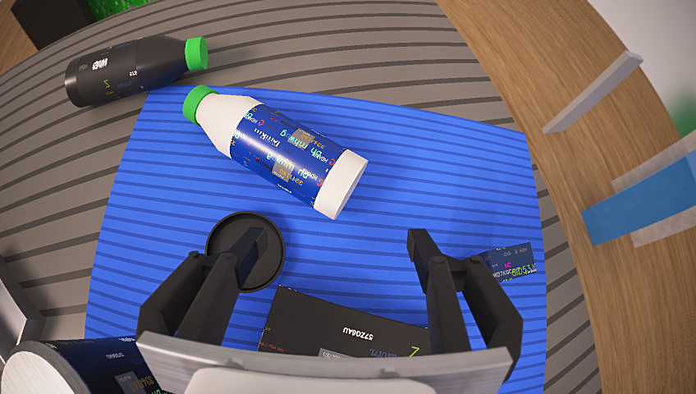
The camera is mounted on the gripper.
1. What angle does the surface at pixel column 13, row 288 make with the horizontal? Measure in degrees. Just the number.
90
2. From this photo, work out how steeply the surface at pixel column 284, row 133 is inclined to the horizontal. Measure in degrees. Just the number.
4
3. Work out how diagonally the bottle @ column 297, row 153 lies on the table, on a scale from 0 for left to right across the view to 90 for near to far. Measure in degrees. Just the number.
29
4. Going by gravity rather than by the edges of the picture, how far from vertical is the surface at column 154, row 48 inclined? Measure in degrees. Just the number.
59
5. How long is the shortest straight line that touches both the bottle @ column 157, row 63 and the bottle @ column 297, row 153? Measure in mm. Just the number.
30
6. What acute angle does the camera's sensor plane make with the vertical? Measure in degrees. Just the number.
68
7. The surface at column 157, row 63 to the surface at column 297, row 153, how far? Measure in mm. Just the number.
153
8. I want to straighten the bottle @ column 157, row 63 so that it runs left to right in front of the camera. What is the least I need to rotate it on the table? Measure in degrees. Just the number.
9
